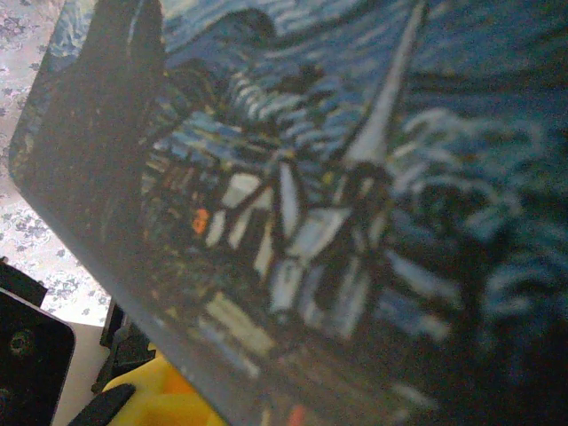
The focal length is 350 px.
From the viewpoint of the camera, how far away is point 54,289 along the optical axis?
0.58 metres

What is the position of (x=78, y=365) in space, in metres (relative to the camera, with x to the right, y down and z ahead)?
(-0.088, 0.065, 0.146)

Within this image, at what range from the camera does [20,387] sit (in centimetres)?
11.0

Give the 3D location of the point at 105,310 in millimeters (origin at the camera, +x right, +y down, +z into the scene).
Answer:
(-332, 178, 634)

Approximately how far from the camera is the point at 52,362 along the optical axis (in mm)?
121

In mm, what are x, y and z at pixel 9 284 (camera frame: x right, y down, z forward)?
(-92, 24, 115)

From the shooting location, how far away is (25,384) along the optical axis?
111mm

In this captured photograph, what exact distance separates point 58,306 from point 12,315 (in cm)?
56.9

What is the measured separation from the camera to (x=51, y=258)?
568 mm

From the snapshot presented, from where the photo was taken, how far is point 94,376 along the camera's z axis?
0.492 ft

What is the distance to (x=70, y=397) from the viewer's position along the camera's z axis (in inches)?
5.69

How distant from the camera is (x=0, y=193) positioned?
51.7 centimetres

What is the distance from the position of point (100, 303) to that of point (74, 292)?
5.1 centimetres

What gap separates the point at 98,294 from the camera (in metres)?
0.62

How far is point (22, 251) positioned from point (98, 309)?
0.16m
